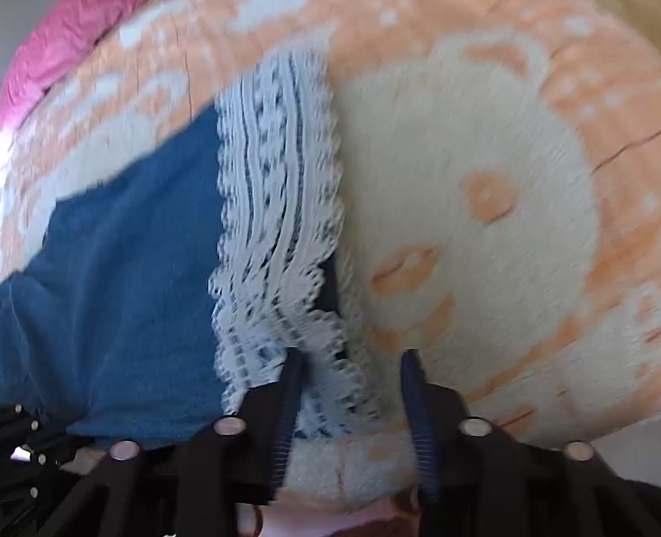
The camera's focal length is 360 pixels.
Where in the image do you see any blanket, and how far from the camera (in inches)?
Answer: (469, 215), 6 inches
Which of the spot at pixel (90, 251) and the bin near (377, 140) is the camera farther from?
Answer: not in view
